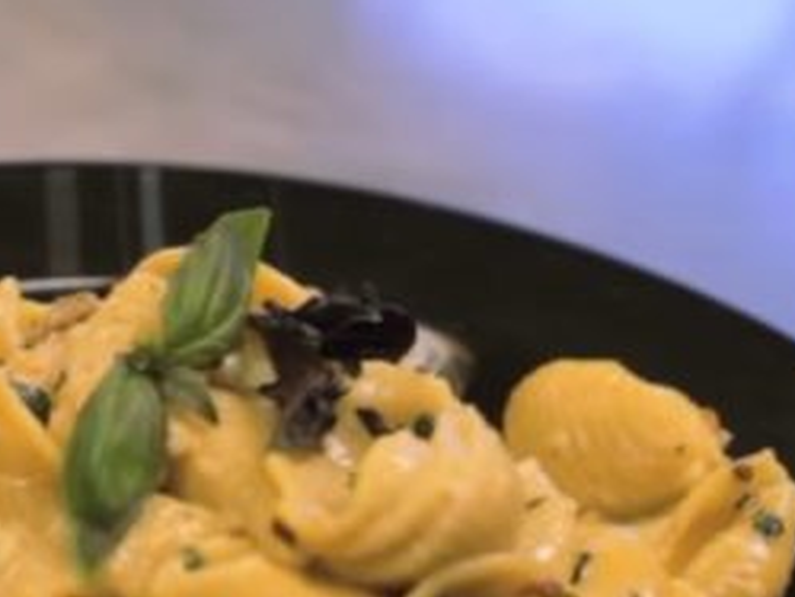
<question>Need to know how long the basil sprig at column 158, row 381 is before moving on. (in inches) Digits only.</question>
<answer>2.7</answer>
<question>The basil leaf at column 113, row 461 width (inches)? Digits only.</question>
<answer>0.7</answer>
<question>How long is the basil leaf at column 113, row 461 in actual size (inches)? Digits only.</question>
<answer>1.4</answer>
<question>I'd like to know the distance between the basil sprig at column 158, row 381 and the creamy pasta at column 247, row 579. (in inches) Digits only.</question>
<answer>2.0</answer>
